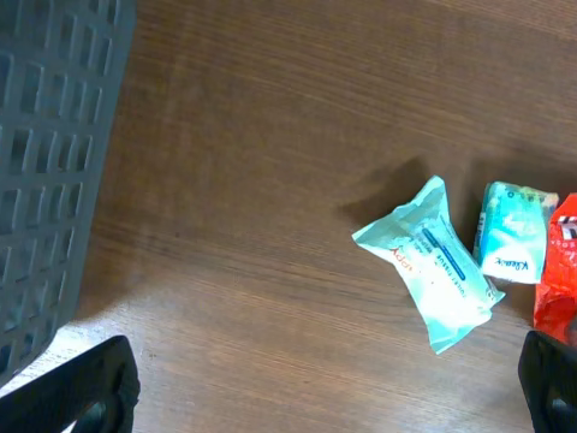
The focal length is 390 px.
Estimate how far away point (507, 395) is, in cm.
35.6
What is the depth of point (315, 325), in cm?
35.6
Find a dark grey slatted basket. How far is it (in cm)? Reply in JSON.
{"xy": [36, 52], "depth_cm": 21.7}
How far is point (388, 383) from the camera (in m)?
0.359
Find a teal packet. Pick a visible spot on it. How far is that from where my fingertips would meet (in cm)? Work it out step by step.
Where the fingertips would meet: at (327, 355), depth ≈ 9.5 cm
Teal packet: at (410, 238), depth ≈ 30.3 cm
Forward = object depth - fingertip depth = 30.3 - 9.5 = 20.8 cm
Right of the fingertips ≈ 6.2 cm
Down from the fingertips ≈ -1.7 cm
Straight-line distance = √(forward² + right² + down²) = √(20.8² + 6.2² + (-1.7)²) = 21.8 cm
